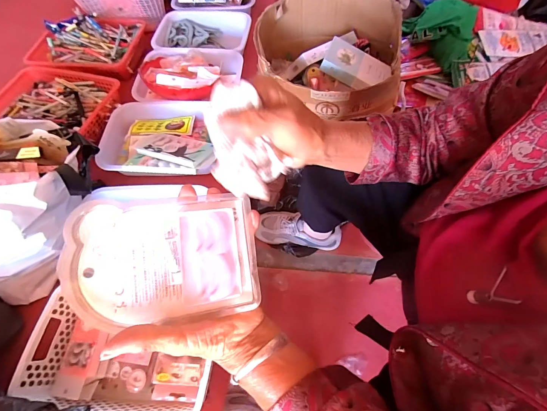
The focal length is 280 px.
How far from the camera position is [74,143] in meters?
0.61

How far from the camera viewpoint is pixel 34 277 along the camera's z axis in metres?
0.59

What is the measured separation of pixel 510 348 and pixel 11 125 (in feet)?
2.68

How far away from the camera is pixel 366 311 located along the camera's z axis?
0.71m

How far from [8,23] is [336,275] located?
1.65 m

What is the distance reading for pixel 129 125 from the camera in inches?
30.66

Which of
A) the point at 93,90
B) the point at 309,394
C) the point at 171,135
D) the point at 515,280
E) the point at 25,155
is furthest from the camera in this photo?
the point at 93,90

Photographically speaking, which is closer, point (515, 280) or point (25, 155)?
point (515, 280)

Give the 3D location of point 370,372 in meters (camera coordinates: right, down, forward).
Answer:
(0.225, 0.382, 0.647)

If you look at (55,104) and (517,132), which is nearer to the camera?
(517,132)

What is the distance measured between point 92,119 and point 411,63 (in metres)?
1.01

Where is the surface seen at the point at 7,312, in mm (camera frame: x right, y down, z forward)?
(-510, 206, 578)

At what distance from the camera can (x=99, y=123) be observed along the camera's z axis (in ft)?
2.55

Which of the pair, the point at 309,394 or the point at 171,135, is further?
the point at 171,135

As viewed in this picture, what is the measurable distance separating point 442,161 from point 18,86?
3.714 feet

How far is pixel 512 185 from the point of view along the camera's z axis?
19.8cm

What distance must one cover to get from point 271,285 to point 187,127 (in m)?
0.47

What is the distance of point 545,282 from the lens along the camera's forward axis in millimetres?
179

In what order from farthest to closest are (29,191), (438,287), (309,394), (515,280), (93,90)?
(93,90) > (29,191) > (438,287) > (309,394) > (515,280)

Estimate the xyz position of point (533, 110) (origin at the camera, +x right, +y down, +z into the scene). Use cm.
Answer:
(17.1, -6.2, 17.5)

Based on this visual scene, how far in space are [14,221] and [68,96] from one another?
43.7 cm

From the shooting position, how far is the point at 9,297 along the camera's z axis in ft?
1.98

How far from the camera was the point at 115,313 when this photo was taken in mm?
231
